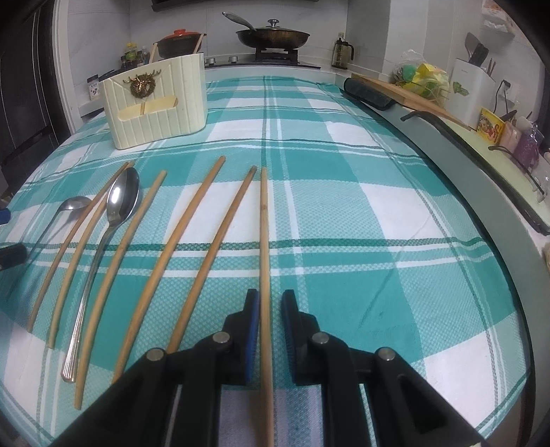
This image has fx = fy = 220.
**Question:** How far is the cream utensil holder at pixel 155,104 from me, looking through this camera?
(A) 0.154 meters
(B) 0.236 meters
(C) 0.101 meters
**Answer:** (B)

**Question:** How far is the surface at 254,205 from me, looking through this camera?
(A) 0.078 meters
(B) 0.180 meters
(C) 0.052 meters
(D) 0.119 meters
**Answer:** (B)

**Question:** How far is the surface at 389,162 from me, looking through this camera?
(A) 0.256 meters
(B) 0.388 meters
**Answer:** (A)

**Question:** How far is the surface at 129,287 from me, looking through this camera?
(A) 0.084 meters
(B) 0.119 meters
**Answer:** (B)

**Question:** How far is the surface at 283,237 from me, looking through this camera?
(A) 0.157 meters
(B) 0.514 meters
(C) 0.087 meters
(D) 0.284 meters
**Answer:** (A)

